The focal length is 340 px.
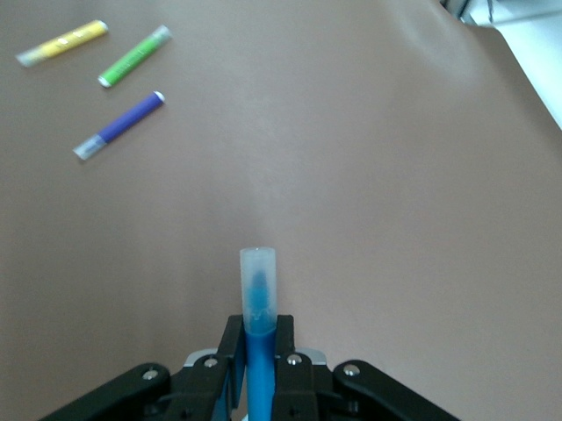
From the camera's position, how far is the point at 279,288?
346 millimetres

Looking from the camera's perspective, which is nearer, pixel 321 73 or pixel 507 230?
pixel 507 230

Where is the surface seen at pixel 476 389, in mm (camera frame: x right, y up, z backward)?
(173, -160, -302)

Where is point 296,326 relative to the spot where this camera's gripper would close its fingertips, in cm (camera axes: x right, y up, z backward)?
(2.4, -5.2, -16.6)

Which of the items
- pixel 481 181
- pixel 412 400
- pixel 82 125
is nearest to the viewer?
pixel 412 400

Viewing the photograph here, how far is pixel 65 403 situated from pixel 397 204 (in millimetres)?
381

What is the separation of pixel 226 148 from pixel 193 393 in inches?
13.97

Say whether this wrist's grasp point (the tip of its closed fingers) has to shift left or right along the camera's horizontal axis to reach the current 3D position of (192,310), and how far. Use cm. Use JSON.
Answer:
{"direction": "left", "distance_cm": 7.9}

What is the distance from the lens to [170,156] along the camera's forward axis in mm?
420

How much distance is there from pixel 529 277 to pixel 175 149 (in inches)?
16.57

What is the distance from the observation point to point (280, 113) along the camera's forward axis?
445mm

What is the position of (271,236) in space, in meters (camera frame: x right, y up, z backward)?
(-0.012, -0.027, -0.371)

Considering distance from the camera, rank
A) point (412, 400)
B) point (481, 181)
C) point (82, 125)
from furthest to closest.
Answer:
point (82, 125)
point (481, 181)
point (412, 400)

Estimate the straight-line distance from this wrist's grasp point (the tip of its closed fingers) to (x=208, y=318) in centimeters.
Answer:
18.7

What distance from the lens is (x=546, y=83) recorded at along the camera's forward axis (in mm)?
453

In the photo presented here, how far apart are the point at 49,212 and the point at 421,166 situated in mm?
440

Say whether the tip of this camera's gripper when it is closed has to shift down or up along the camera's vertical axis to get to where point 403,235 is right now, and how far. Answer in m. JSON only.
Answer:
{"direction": "up", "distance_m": 0.034}

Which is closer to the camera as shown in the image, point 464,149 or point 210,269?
point 210,269

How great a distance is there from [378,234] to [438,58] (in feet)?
0.967

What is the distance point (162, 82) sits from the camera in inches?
18.68

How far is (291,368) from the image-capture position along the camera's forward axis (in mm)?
114

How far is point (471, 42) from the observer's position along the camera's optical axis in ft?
1.622

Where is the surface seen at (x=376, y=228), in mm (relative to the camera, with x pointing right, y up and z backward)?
(102, -18, -371)

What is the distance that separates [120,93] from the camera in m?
0.468

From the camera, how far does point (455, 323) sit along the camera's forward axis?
1.071ft

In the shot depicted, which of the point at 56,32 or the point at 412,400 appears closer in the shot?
the point at 412,400

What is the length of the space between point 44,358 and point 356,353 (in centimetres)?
29.8
